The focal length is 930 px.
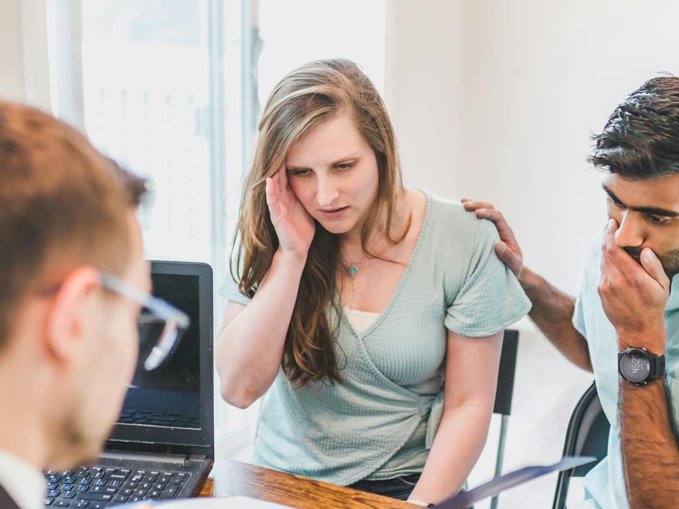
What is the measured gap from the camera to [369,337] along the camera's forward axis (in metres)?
1.54

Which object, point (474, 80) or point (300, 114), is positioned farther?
point (474, 80)

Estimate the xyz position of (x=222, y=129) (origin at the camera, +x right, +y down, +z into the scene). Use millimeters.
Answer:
(-347, -370, 2759)

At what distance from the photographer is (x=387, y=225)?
160 cm

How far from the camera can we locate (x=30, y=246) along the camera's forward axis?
2.05 feet

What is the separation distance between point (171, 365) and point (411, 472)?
0.51 m

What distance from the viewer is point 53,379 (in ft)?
2.19

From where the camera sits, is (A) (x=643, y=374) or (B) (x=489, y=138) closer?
(A) (x=643, y=374)

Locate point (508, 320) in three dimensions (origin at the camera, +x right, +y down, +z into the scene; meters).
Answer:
(0.29, 0.11, 1.58)

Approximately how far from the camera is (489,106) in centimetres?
386

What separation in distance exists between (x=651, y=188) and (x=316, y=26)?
196 centimetres

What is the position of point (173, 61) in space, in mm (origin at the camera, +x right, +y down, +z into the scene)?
(-465, -543, 2625)

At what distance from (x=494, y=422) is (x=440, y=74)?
1382 millimetres

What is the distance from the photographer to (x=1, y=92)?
1.75 meters

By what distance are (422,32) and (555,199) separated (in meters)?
0.87

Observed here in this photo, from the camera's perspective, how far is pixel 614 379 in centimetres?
155

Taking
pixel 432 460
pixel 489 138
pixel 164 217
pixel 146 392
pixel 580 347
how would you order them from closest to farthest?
pixel 146 392
pixel 432 460
pixel 580 347
pixel 164 217
pixel 489 138

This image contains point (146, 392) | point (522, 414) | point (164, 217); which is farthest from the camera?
point (522, 414)

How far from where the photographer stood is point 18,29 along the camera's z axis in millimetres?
1768

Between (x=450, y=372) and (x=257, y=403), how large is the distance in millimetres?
1364

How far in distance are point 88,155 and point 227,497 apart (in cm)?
65

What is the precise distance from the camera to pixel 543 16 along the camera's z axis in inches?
144
